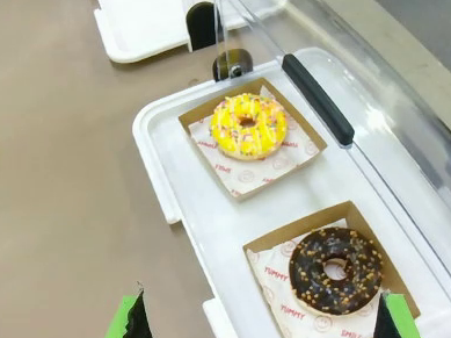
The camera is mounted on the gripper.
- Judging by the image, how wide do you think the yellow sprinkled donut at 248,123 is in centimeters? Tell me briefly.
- About 9.3 centimeters.
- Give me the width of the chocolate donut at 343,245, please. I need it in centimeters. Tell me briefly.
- Around 9.2 centimeters, I'd say.
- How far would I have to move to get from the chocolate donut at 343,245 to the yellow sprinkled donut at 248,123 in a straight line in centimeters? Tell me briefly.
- 19.2 centimeters or so.
